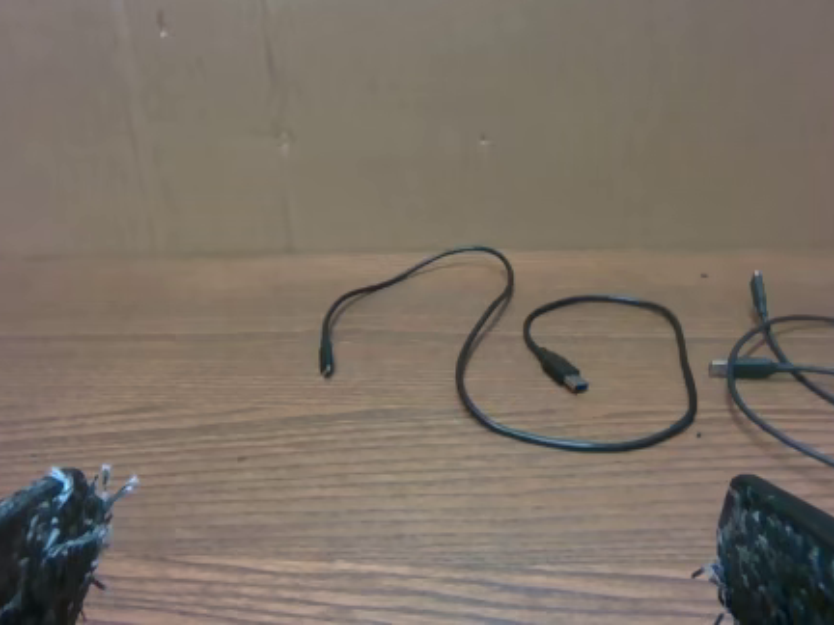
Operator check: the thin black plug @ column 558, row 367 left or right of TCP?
Right
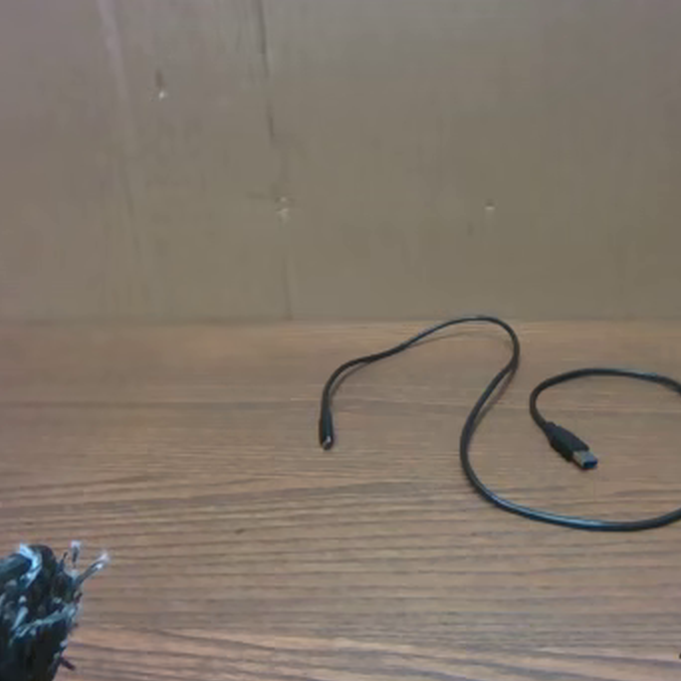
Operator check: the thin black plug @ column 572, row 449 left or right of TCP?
Right
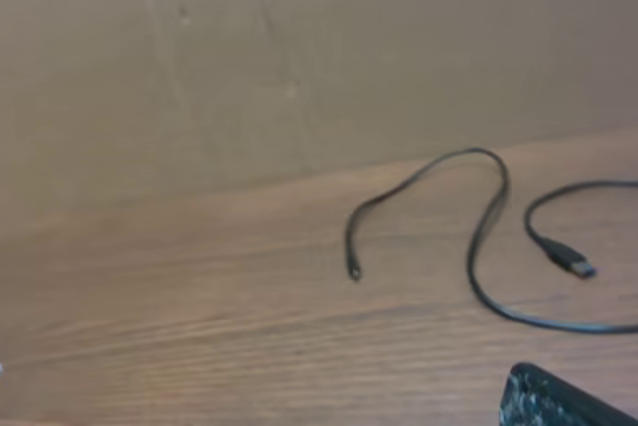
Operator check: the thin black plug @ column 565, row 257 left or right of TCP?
Right
